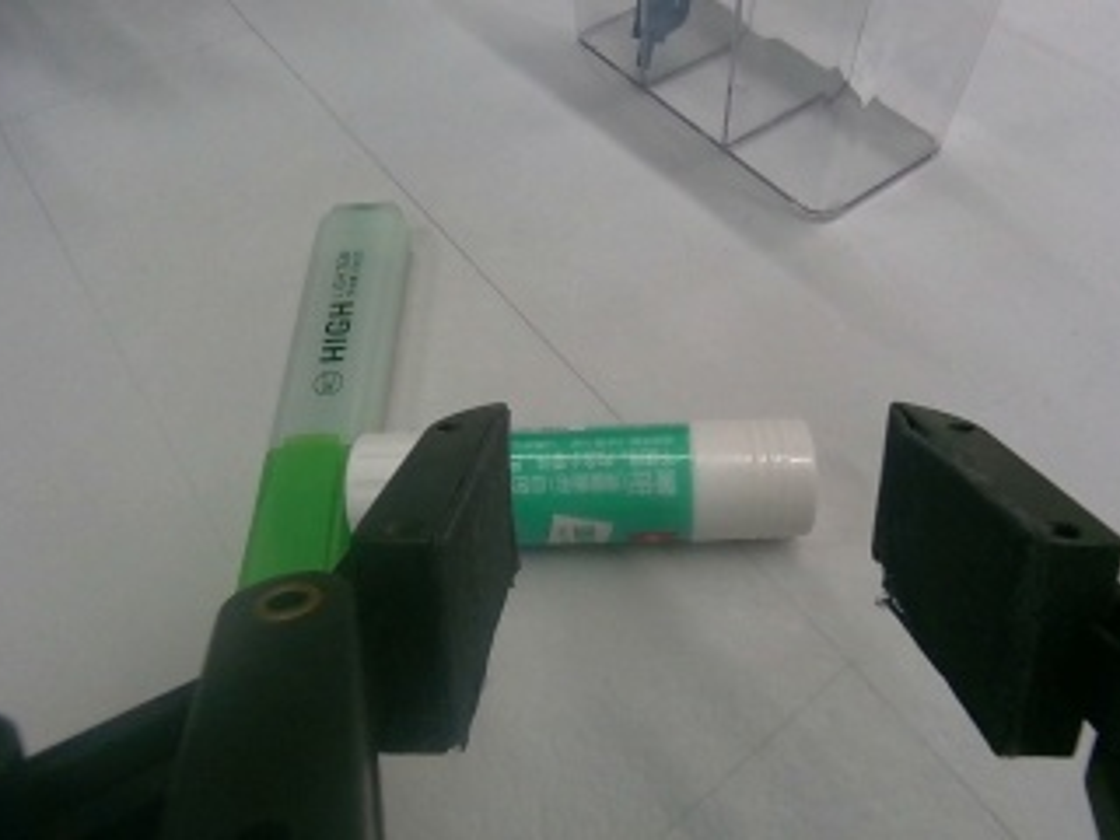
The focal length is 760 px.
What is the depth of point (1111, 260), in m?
0.22
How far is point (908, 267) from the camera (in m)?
0.21
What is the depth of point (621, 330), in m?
0.20
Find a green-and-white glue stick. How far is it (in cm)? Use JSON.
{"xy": [708, 481], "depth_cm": 15.4}
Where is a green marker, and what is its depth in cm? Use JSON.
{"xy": [334, 393], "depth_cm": 17.8}
